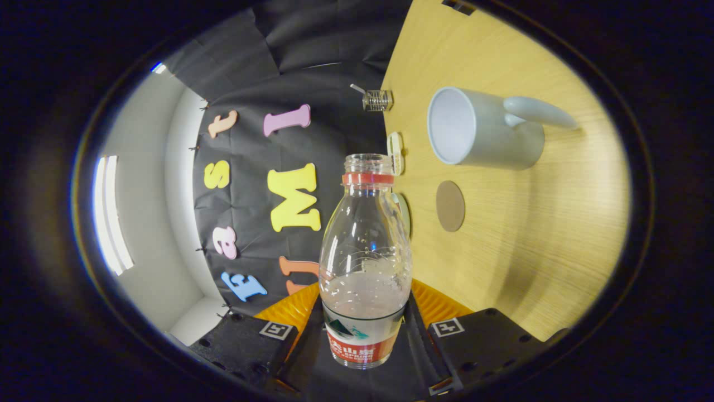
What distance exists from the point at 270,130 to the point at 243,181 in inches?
14.90

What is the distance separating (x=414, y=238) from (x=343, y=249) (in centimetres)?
45.1

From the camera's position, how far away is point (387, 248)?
0.09 m

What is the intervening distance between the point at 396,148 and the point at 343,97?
21.33 inches

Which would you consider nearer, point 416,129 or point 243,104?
point 416,129

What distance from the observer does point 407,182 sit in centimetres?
55.2

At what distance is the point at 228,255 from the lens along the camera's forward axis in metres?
0.97

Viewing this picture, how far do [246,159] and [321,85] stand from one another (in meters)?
0.66

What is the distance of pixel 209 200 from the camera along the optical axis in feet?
3.10

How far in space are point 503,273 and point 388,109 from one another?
72.3cm

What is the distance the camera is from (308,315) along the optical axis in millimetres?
84

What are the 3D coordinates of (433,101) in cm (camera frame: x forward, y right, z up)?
(13.3, 6.6, 11.4)

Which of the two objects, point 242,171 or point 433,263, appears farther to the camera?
point 242,171

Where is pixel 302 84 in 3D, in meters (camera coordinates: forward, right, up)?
(0.807, -0.359, 0.857)

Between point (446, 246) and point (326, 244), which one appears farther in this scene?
point (446, 246)

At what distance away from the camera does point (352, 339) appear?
0.09 m

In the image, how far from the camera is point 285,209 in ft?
2.95

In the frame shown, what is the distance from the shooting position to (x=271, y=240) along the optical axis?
925 mm

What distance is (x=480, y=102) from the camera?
0.291 ft

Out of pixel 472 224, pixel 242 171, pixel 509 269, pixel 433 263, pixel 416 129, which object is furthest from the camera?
pixel 242 171

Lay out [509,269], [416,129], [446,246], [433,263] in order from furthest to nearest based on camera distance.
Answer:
1. [416,129]
2. [433,263]
3. [446,246]
4. [509,269]

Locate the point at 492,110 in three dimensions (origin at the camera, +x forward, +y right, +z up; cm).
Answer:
(8.9, 9.6, 8.3)

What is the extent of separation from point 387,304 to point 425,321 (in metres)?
0.03
